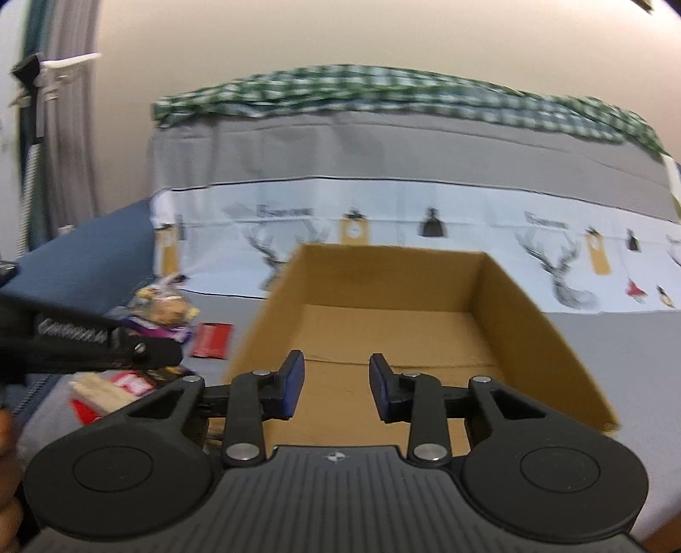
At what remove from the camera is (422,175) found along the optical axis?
2.142 ft

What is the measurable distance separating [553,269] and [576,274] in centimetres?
7.0

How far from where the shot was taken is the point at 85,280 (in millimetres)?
392

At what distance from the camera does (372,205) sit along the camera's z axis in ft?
2.184

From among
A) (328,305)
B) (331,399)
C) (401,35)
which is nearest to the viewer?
(331,399)

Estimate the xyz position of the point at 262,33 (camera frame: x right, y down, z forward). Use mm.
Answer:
(-216, -732, 693)

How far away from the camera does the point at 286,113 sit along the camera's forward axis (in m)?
0.645

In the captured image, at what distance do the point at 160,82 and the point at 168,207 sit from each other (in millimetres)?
522

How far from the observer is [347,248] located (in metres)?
0.453

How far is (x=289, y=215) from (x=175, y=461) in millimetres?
665

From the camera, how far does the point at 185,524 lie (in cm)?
3.5

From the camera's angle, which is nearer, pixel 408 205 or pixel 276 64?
pixel 408 205

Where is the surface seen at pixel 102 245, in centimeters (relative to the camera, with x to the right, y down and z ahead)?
(-42.0, -7.1, 45.4)

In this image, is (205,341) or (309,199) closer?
(205,341)

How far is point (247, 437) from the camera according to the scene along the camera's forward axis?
0.061 metres

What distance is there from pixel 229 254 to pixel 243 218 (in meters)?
0.087

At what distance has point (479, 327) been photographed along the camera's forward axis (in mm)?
440

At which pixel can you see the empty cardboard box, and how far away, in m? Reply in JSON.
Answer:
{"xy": [404, 332], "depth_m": 0.440}
